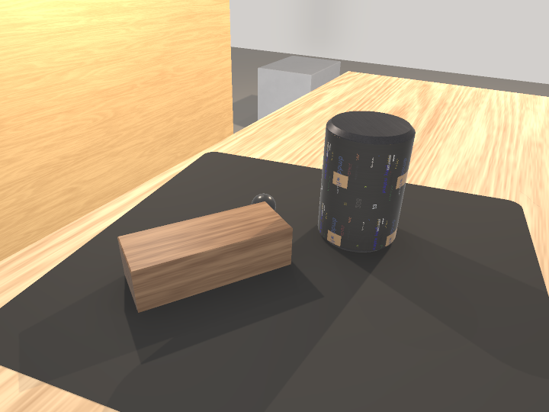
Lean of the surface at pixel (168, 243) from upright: 90°
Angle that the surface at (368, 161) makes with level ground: 90°
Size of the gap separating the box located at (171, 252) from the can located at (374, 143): 0.045 m
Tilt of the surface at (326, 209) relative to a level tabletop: 90°
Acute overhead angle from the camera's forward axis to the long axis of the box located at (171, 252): 61°
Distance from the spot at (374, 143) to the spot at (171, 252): 0.174 m
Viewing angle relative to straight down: 60°
